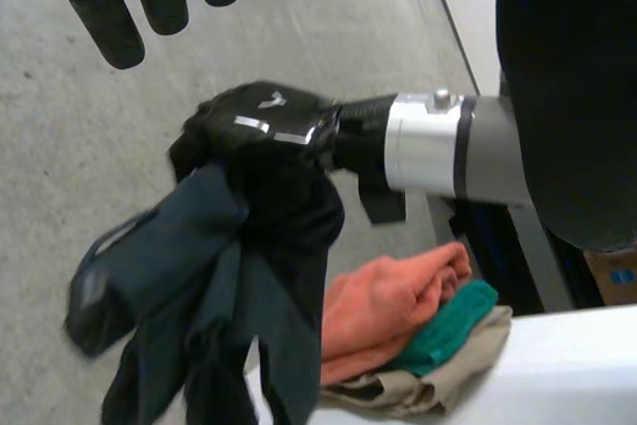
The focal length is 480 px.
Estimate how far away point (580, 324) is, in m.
0.599
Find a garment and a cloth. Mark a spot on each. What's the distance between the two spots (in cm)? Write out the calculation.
Garment: pixel (438, 340), depth ≈ 55.9 cm
Cloth: pixel (376, 305), depth ≈ 58.1 cm
Gap across the image ≈ 7.8 cm
Depth gap = 58.1 − 55.9 = 2.2 cm
Straight-line distance = √(gap across the image² + depth gap²) = √(7.8² + 2.2²) = 8.1 cm
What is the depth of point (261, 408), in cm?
70.7
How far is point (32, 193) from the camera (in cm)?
67.1
